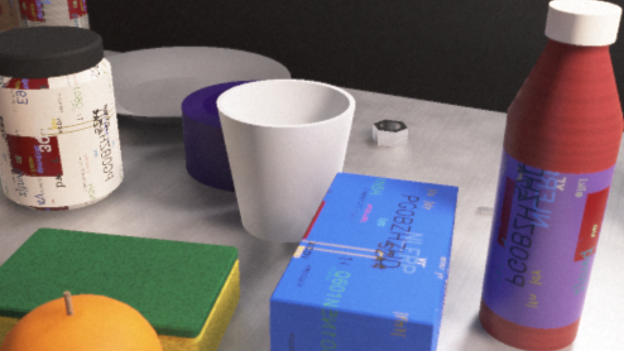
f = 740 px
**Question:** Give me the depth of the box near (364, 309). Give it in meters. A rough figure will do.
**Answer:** 0.29

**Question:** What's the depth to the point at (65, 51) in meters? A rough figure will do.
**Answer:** 0.46

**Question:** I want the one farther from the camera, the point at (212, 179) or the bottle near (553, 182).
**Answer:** point at (212, 179)

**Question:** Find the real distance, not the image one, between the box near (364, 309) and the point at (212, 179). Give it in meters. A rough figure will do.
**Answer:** 0.26

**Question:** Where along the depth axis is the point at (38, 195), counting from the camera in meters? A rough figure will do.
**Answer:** 0.49

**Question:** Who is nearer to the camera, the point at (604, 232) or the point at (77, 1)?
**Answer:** point at (604, 232)

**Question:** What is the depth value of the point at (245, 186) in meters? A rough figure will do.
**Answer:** 0.45

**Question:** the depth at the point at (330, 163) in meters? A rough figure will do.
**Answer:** 0.44

